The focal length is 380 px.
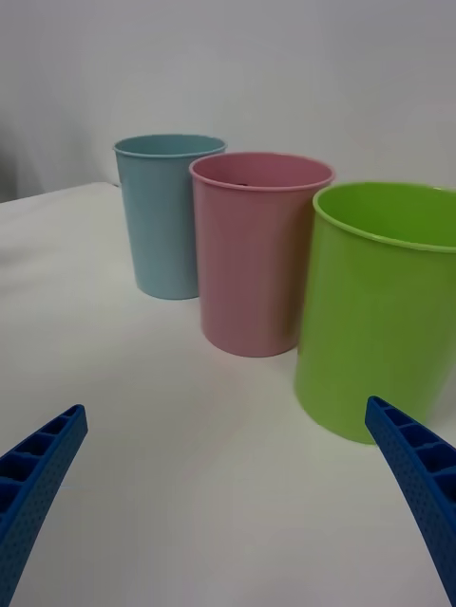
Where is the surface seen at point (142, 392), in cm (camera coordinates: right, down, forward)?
(-9.3, 9.9, 43.1)

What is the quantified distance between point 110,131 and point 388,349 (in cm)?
97.0

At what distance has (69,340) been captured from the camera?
507 millimetres

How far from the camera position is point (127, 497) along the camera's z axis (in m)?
0.327

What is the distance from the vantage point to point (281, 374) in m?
0.457

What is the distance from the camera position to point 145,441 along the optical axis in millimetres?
376

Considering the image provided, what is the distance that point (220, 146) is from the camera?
0.548 metres

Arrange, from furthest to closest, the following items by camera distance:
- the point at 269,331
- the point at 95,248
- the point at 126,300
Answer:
the point at 95,248
the point at 126,300
the point at 269,331

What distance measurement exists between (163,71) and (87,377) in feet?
2.182

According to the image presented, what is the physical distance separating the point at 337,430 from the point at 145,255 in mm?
357

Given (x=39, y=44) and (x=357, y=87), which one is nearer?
(x=357, y=87)

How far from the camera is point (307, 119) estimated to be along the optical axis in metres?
0.596

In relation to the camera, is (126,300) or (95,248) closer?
(126,300)

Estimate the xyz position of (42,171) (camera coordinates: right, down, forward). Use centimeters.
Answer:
(-71.5, -53.3, 145.6)

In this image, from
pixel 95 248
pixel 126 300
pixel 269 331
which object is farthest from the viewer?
pixel 95 248

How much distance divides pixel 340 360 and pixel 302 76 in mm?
471

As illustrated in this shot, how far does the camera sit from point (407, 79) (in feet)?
1.561

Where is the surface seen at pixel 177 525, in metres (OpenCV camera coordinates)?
(-0.039, 0.183, 0.308)

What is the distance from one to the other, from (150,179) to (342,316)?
31.0 cm

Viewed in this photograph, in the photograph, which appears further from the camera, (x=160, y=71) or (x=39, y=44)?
(x=39, y=44)

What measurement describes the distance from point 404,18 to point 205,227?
362mm

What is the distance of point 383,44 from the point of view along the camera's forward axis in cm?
47.9

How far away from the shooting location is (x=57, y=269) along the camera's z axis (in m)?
0.672
